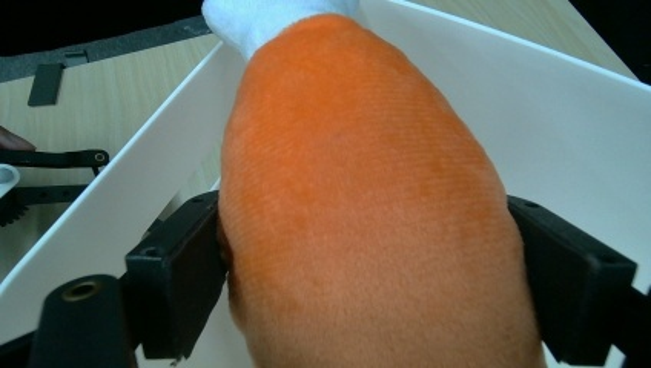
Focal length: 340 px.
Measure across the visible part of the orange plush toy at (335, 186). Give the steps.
Real size ≈ 6.2 cm
Edge pixels: (220, 196), (496, 174)
Apparent size = √((496 - 220)² + (196 - 174)²) = 277 px
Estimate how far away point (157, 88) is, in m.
0.299
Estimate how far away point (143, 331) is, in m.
0.064
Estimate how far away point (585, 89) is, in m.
0.133
